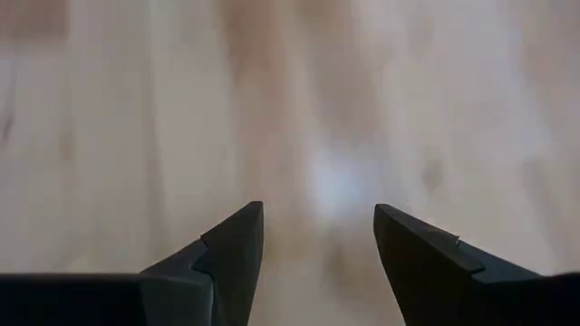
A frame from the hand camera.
Of point column 141, row 245 and point column 138, row 26, the one nearer the lens is point column 141, row 245.
Relative to the camera, point column 362, row 162 sits at a depth of 16 cm.
The front-to-back separation from point column 35, row 271 back to point column 118, row 65 is 3 cm.
distance from point column 362, row 162 to point column 35, row 271 is roughly 17 cm
Looking through the camera, point column 4, row 103 is about 16 cm away.
A string stretched from point column 138, row 26 to point column 141, row 245 would measure 13 cm.
The distance between the lens and point column 66, row 148 is 16 cm.
